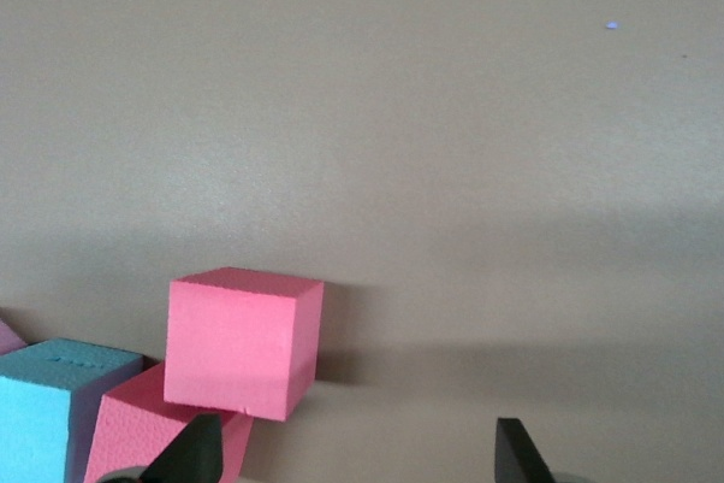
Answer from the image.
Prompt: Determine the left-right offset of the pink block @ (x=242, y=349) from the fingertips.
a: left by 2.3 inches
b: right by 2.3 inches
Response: a

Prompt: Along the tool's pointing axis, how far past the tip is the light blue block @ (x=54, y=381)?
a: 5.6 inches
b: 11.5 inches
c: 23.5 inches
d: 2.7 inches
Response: d

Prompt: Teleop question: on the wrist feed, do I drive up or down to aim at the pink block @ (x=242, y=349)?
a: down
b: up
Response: b

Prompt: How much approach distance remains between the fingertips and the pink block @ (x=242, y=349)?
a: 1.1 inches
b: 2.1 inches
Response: b

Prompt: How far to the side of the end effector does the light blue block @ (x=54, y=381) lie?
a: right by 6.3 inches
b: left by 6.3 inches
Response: b

